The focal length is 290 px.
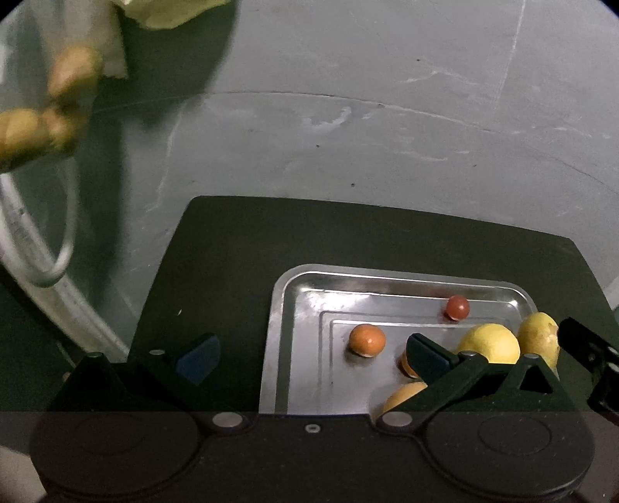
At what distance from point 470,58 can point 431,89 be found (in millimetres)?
62

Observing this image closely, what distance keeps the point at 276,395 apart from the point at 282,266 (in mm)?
126

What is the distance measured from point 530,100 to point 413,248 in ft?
0.83

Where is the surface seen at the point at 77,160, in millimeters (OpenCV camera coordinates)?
(-309, -133, 280)

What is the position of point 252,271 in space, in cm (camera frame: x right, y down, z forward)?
(-5.3, 1.0, 27.3)

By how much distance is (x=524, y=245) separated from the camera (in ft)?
1.15

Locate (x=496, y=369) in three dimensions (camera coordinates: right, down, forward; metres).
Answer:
(0.066, 0.038, 0.082)

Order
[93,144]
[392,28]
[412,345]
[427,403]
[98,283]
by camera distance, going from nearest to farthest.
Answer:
[427,403] < [412,345] < [392,28] < [93,144] < [98,283]

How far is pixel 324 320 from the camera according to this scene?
24.1 cm

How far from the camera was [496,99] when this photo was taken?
0.25m

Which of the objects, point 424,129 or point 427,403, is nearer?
point 427,403

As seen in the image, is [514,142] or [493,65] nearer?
[493,65]

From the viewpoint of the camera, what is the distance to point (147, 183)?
32.4 cm

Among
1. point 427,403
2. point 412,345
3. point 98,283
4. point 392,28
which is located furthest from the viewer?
point 98,283

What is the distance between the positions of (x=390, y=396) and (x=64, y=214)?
458mm

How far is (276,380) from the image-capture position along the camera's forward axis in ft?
0.64

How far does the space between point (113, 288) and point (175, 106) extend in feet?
1.27

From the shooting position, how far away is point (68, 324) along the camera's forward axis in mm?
354

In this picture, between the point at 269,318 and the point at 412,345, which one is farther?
the point at 269,318

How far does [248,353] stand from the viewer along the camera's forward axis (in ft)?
0.72

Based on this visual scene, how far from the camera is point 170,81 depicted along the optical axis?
235 millimetres

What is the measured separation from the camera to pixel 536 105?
0.795 ft

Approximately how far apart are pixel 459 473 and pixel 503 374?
5.8cm
